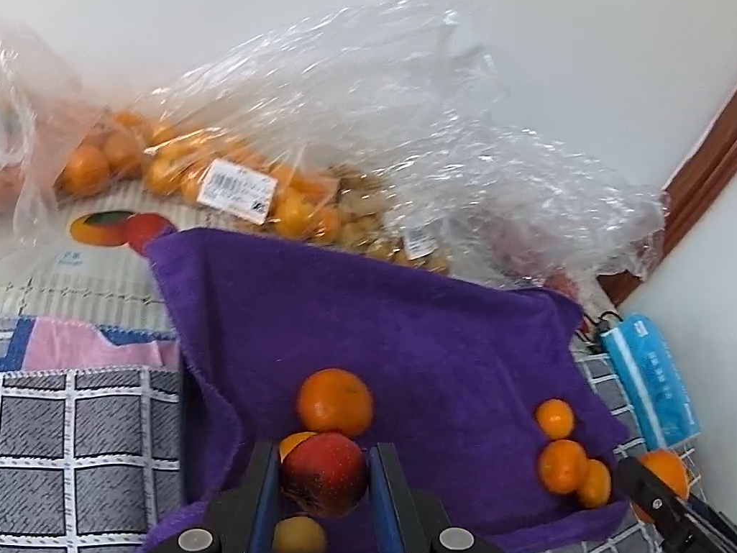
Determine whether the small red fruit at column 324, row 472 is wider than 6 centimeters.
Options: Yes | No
No

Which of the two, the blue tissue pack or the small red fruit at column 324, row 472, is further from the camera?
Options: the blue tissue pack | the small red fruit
the blue tissue pack

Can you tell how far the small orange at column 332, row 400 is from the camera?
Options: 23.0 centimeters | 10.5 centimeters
23.0 centimeters

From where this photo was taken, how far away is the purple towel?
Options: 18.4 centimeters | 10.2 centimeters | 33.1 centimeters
33.1 centimeters

